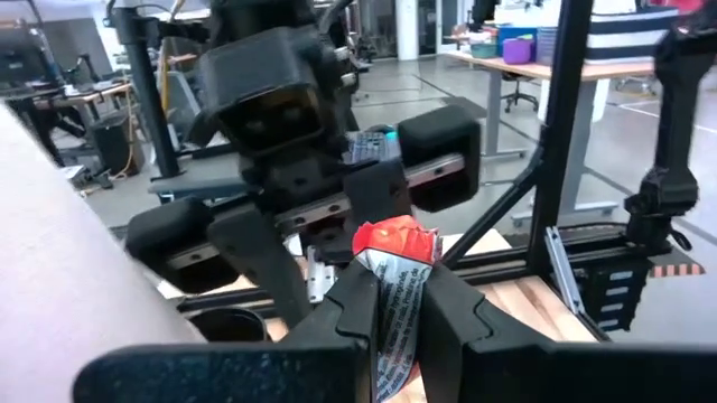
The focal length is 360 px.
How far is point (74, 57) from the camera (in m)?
3.952
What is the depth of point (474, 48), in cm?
274.7
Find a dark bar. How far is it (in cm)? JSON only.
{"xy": [568, 24], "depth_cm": 49.1}
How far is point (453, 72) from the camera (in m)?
5.211
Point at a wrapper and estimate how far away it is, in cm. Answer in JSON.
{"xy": [394, 246], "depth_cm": 9.1}
